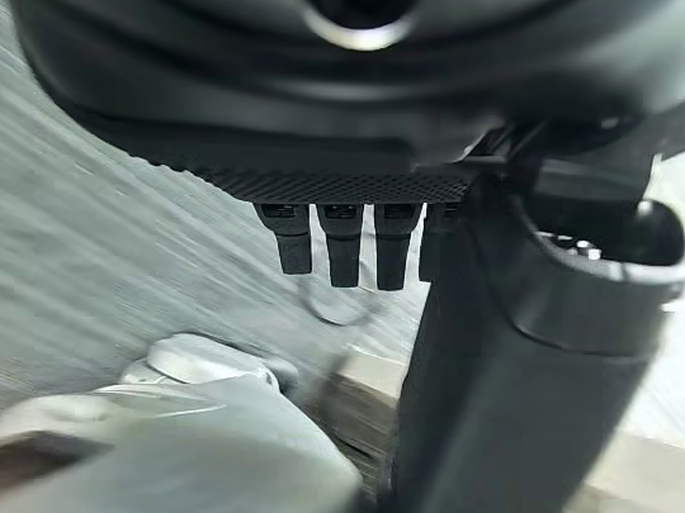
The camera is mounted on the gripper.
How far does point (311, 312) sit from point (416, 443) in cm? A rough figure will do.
about 59 centimeters
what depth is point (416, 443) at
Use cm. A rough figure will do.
about 7 centimeters
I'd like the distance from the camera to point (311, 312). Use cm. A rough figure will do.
about 66 centimeters
